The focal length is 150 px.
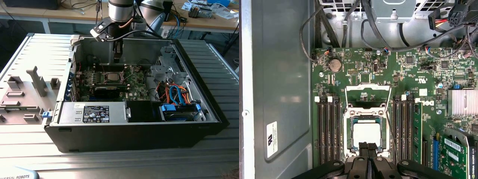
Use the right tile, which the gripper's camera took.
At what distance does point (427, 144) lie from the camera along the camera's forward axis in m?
0.236

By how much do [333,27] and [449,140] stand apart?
0.257 metres

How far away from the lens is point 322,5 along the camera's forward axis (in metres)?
0.228

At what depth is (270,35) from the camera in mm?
135

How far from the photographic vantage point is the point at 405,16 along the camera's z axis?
162mm

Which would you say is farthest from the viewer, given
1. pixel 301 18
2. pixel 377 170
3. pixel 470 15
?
pixel 301 18

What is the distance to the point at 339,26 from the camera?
26.2 centimetres

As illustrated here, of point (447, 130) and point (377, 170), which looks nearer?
point (377, 170)

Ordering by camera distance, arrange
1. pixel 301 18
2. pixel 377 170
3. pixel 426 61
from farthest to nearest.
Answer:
pixel 426 61
pixel 301 18
pixel 377 170

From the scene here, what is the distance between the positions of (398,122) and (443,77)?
106 mm

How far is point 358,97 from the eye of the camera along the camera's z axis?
0.805 ft

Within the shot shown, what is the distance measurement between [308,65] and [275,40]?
0.313 ft

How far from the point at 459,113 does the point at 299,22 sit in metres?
0.278

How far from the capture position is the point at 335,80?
24.6 centimetres

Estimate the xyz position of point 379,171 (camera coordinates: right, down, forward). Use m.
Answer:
(0.013, 0.052, 0.095)

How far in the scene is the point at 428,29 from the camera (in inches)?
10.10

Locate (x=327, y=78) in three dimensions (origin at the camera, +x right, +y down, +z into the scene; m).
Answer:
(-0.052, -0.022, 0.246)

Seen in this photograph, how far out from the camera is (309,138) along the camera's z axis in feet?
0.778

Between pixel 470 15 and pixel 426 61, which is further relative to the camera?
pixel 426 61

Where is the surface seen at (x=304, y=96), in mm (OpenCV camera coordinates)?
(-81, 7, 220)

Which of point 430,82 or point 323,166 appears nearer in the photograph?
point 323,166

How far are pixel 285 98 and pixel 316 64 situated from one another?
0.097 metres

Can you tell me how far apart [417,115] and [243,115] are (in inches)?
8.29
